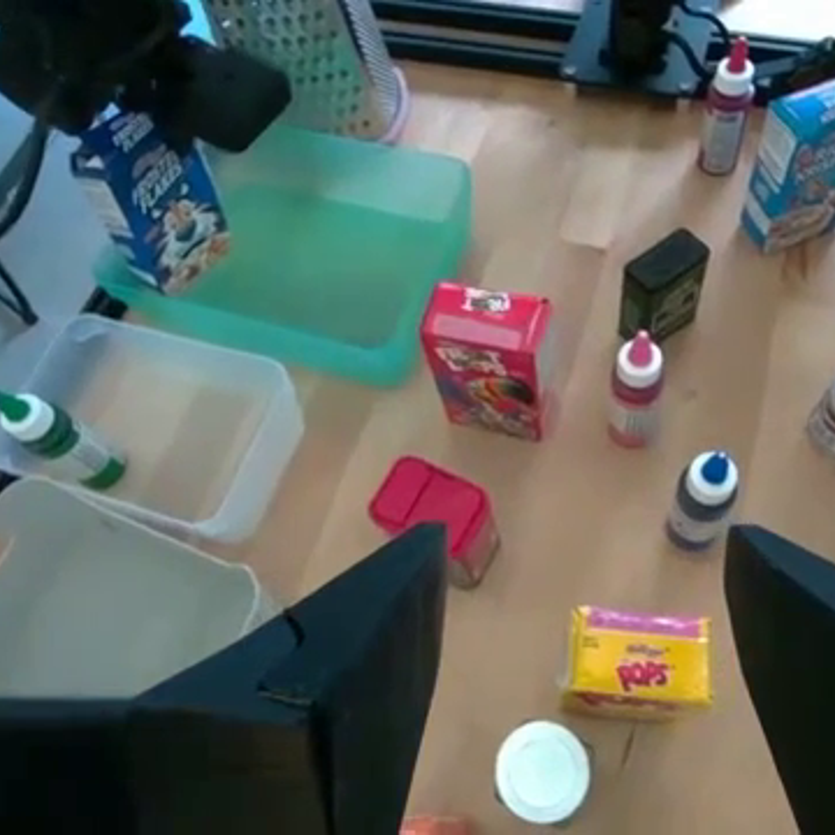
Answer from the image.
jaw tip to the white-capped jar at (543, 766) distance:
0.28 m.
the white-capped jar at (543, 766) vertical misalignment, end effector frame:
Down 0.22 m.
